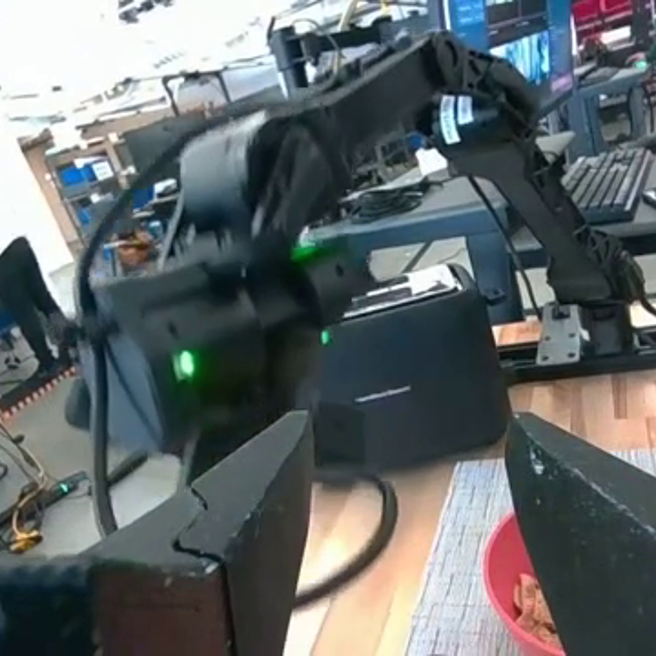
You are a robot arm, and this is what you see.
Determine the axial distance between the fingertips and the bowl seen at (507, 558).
around 23.3 cm
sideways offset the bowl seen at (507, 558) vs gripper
9.3 cm to the right
